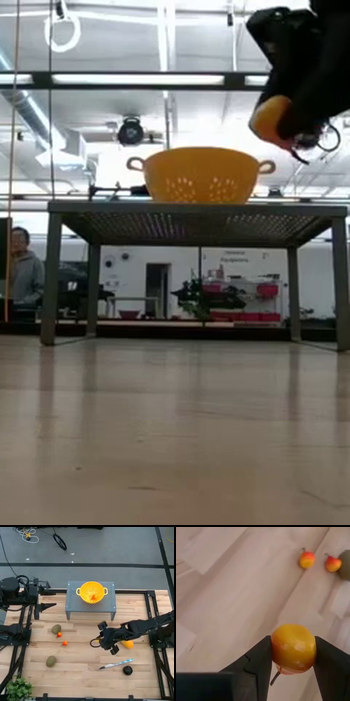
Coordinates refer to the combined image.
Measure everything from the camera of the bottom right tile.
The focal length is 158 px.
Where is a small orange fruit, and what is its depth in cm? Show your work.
Pixel: (293, 647)
Endpoints: (292, 623), (296, 673)
Span in the image = √((296 − 292)² + (673 − 623)²) = 50 px
Actual span ≈ 2.9 cm
Distance from the camera = focal length × actual span / span in the image = 158 × 2.9 / 50 = 9.2 cm
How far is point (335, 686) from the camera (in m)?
0.071
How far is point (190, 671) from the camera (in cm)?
21.5
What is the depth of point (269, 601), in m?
0.286
